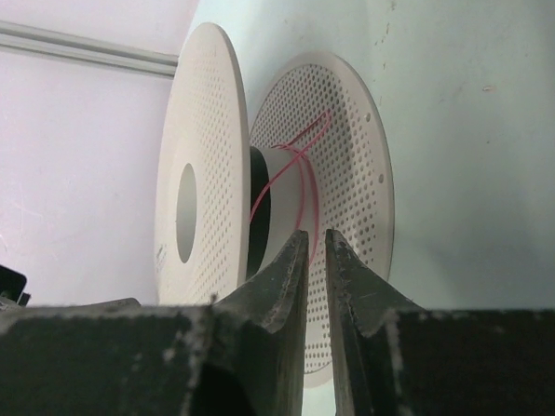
Prompt: Is the closest approach of the TCP's axis to the white perforated spool near (316, 86) within 3 cm? True or false?
Response: True

Prompt: In this picture, how far from the camera is the white perforated spool near (316, 86)?
Response: 23.4 cm

